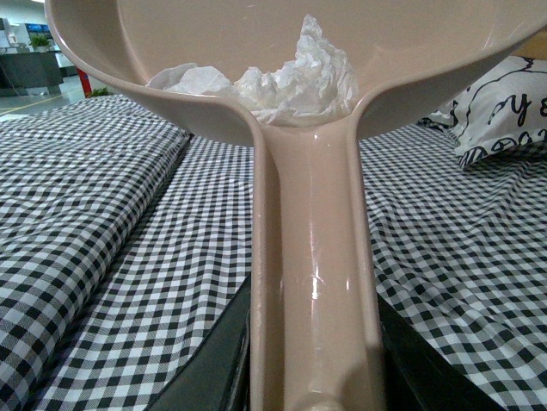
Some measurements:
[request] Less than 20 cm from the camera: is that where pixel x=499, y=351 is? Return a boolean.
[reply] False
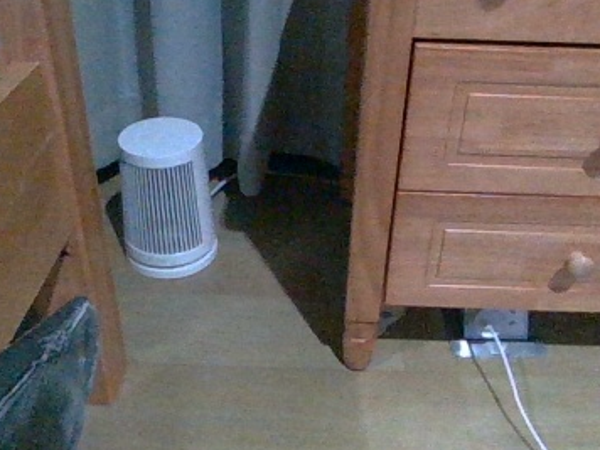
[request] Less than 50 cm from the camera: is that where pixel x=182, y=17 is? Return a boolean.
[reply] False
